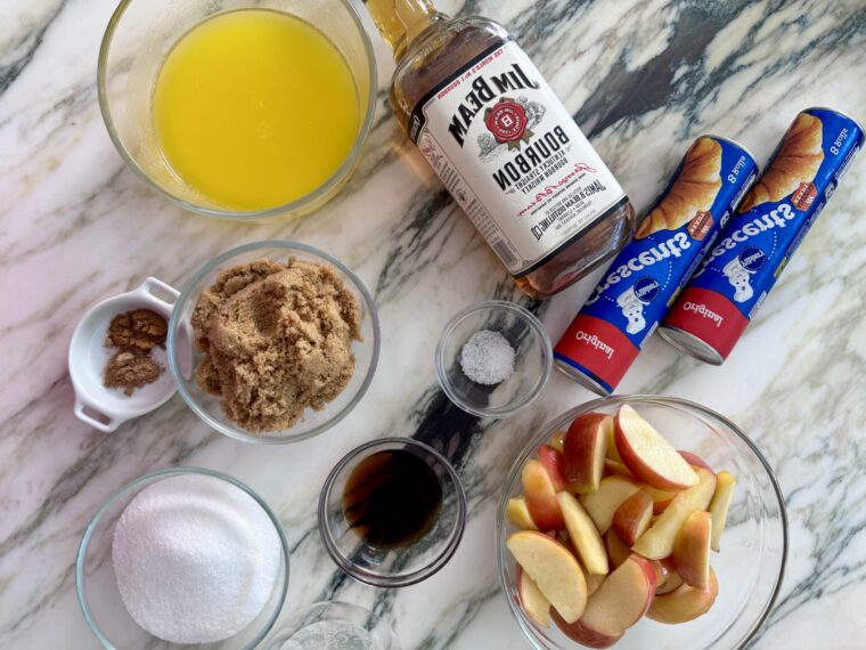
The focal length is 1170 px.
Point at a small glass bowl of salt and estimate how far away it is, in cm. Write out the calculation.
Location: (493, 358)
Opposite edges: (457, 405), (530, 313)
Apparent size = sqrt((530 - 457)^2 + (405 - 313)^2) = 117 px
Actual size: about 8.1 cm
Depth = focal length * actual size / apparent size = 1170 * 8.1 / 117 = 81.0 cm
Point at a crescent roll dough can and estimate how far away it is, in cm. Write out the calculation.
Location: (654, 265)
Opposite edges: (577, 381), (736, 144)
Apparent size = sqrt((736 - 577)^2 + (381 - 144)^2) = 285 px
Actual size: about 18.7 cm
Depth = focal length * actual size / apparent size = 1170 * 18.7 / 285 = 76.8 cm
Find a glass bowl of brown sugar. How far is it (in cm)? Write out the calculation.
Location: (272, 341)
Opposite edges: (170, 368), (377, 316)
Apparent size = sqrt((377 - 170)^2 + (368 - 316)^2) = 213 px
Actual size: about 13.3 cm
Depth = focal length * actual size / apparent size = 1170 * 13.3 / 213 = 73.1 cm
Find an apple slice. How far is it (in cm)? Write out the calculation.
Location: (650, 453)
Opposite edges: (617, 413), (684, 487)
Apparent size = sqrt((684 - 617)^2 + (487 - 413)^2) = 100 px
Actual size: about 6.3 cm
Depth = focal length * actual size / apparent size = 1170 * 6.3 / 100 = 73.7 cm
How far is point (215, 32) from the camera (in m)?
0.74
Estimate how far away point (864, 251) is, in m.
0.82
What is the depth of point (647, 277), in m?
0.76
